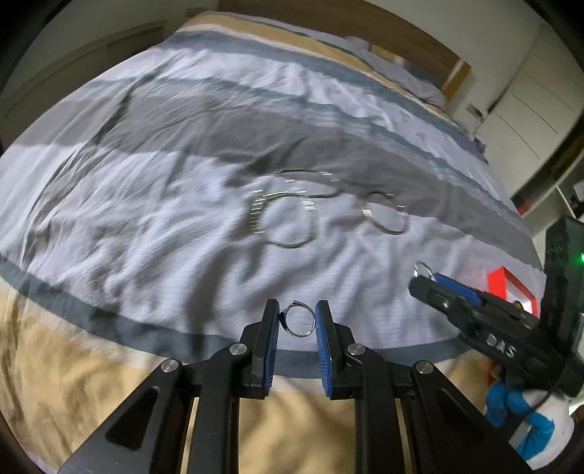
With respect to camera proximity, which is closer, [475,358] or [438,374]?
[438,374]

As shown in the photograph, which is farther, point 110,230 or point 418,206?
point 418,206

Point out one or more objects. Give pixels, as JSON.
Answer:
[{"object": "red box", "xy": [511, 288]}, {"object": "small ring", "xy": [299, 323]}]

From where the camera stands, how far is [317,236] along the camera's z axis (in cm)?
21.7

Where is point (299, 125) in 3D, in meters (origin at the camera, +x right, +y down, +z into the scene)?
(0.004, -0.193, 0.316)

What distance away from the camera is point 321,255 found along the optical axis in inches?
8.14

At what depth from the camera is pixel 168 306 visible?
5.52 inches

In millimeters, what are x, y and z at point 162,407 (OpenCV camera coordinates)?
(-40, 47, 45)

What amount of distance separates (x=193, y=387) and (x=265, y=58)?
31.41 inches

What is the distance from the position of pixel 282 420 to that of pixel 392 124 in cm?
60.4

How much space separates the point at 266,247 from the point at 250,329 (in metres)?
0.108

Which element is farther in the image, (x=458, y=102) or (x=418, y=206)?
(x=458, y=102)

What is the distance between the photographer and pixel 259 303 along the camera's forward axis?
168 millimetres

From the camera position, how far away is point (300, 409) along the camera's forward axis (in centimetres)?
13.2

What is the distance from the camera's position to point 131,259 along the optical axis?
0.475 feet

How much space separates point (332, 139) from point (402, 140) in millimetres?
231

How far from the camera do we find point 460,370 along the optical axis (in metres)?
0.178

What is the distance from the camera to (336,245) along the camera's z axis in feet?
0.712
